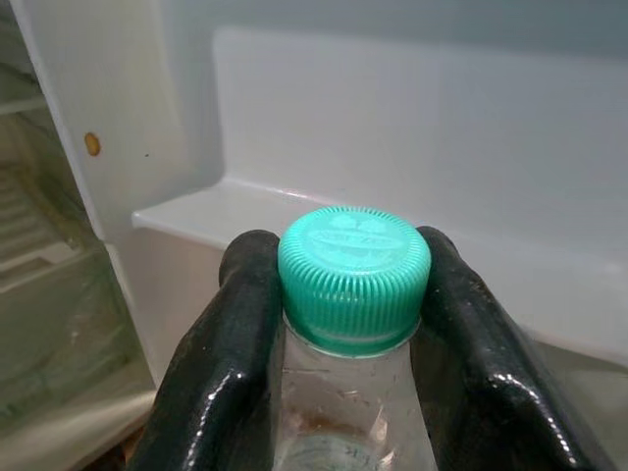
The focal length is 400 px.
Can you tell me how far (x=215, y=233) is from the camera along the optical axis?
246 millimetres

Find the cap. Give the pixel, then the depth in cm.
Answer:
(353, 275), 6.9 cm

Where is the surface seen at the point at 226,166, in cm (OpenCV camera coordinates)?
(-6.4, -4.8, 28.4)

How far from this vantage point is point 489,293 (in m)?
0.070

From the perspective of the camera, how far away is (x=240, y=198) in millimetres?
271

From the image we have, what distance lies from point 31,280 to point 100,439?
0.228 meters

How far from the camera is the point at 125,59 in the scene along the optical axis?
0.764 feet

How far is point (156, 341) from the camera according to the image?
1.112 feet

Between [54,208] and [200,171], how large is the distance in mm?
356

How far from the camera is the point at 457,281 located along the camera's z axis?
0.072 meters

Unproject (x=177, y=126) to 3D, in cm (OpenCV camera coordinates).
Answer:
(-9.4, -7.2, 26.8)

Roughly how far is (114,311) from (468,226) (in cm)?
49.0

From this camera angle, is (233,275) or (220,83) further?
(220,83)

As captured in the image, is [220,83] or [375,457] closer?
[375,457]

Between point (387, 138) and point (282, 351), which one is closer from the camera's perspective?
point (282, 351)

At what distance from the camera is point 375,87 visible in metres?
0.211

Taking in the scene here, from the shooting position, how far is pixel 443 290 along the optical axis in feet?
0.234
